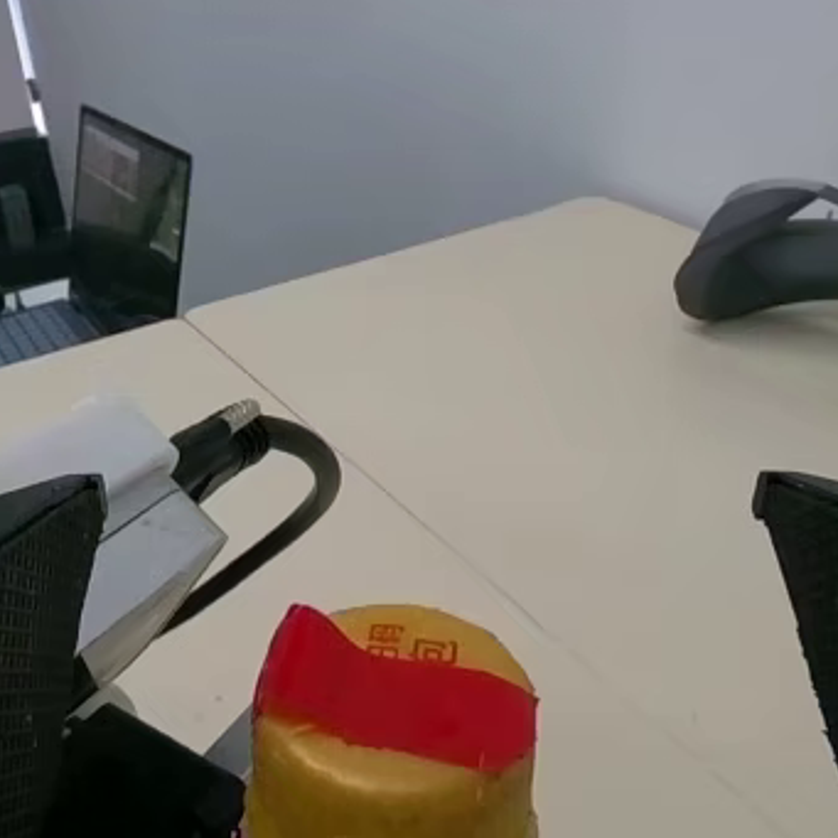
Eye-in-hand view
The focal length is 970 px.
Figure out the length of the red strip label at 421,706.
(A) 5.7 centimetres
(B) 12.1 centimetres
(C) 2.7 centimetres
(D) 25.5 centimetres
(C)

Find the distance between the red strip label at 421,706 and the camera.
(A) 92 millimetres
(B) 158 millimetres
(A)

